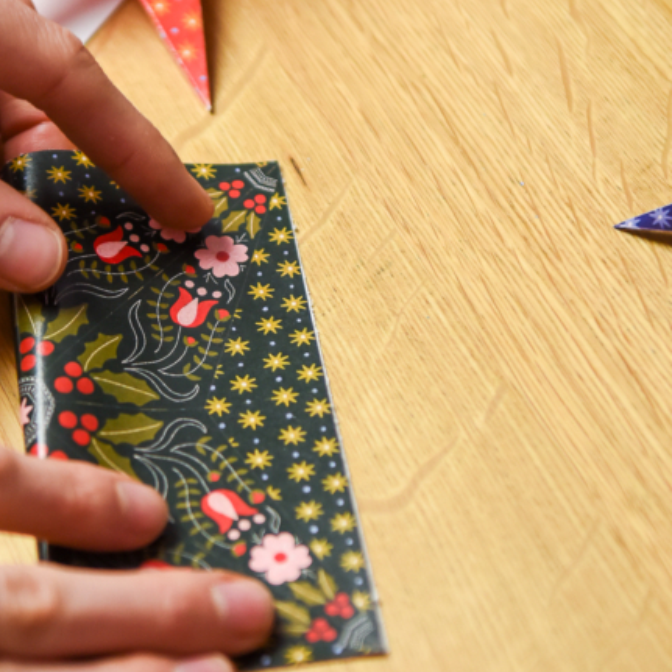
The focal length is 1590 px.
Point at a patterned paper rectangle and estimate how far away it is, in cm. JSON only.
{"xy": [198, 392], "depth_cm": 33.3}
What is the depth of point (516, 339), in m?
0.34
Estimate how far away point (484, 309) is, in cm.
34.2
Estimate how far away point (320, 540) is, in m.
0.32
